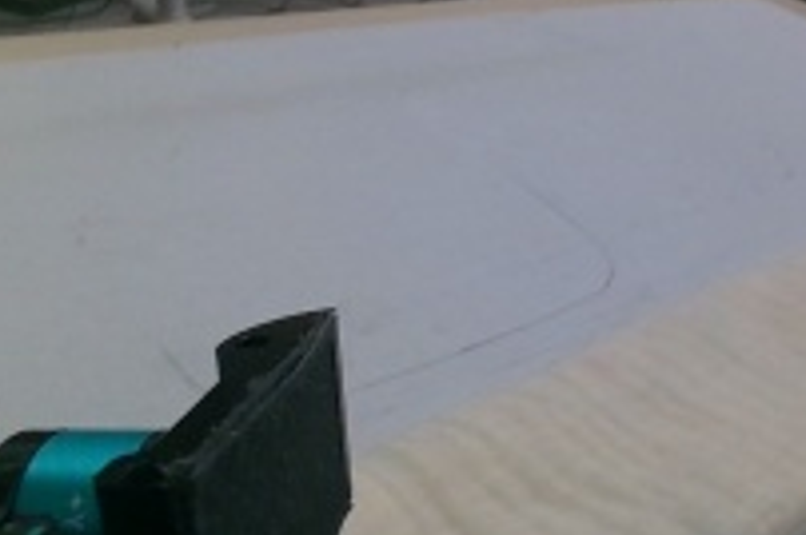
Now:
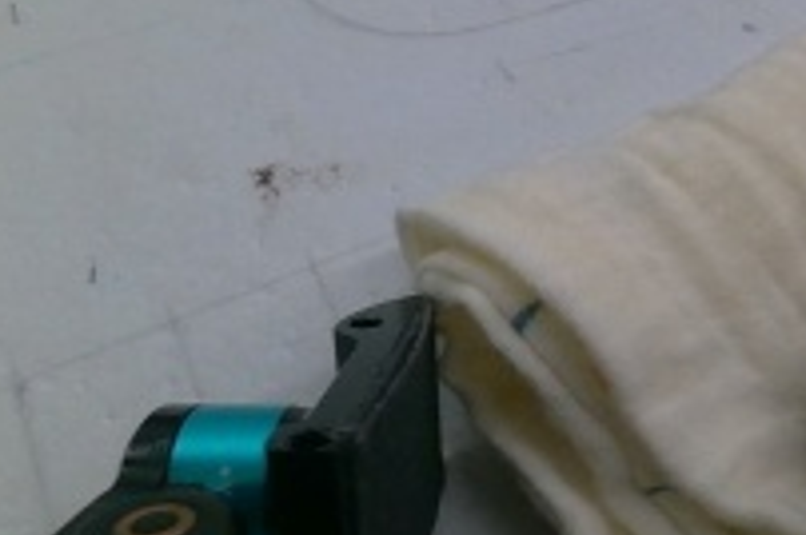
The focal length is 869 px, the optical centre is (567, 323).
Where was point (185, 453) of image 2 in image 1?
on the gripper
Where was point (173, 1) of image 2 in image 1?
[99, 393]
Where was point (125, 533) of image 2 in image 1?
on the gripper
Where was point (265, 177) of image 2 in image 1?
hidden
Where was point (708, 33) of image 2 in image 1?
[471, 396]
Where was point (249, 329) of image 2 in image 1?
out of view
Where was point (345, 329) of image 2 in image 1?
on the gripper
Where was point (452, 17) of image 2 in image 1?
hidden
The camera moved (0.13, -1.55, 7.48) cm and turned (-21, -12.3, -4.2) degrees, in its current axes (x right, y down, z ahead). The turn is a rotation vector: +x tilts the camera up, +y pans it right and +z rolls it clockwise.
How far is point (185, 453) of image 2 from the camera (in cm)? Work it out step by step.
In image 1: it moves with the camera, so can't triangulate
Depth by eye ≈ 7.4 cm
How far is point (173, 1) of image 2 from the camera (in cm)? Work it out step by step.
In image 1: (99, 393)
Lens distortion: small
With the camera's turn undone = (99, 393) rotated by (21, 12.3, 4.2) degrees = (312, 47)
Shift in x = 312 - 173 = 139 px
Pixels from centre = 312 - 567 = -255 px
Depth = (focal length * move right - pixels from centre * move ahead) / shift = (869 * 0.13 - (-255) * 7.48) / 139 = (112.97 - (-1907.4)) / 139 = 2020.37 / 139 = 14.5 cm
